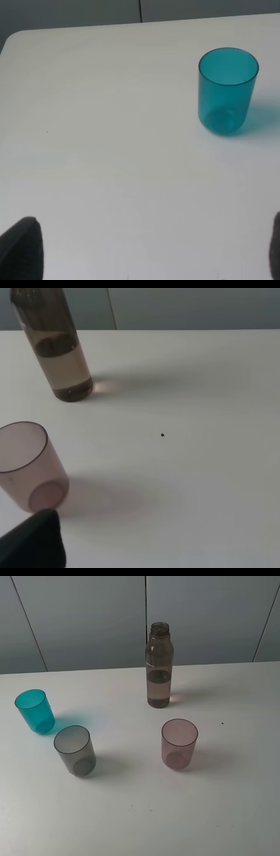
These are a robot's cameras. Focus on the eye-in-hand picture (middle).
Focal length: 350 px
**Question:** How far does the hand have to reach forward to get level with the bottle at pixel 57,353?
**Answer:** Approximately 40.2 cm.

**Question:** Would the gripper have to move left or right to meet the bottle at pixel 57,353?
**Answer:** Going by the photo, left.

